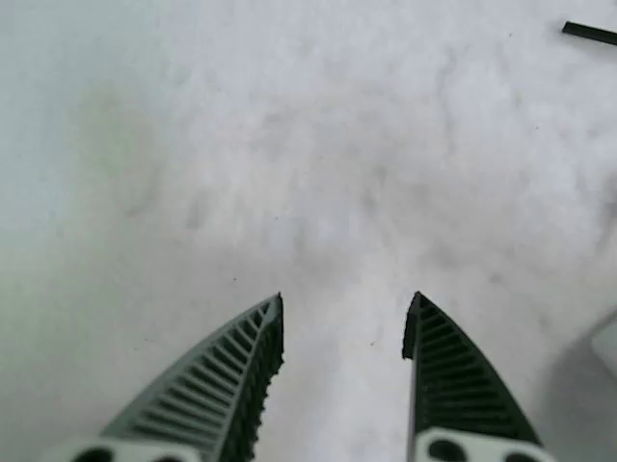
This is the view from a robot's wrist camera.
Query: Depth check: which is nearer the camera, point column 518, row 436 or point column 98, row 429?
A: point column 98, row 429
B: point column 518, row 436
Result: B
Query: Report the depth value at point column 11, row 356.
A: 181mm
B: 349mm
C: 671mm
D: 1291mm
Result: A
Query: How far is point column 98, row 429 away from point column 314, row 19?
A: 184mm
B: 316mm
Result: A
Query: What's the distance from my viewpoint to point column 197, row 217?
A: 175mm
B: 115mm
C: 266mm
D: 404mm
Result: A
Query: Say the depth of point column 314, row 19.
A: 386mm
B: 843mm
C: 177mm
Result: C
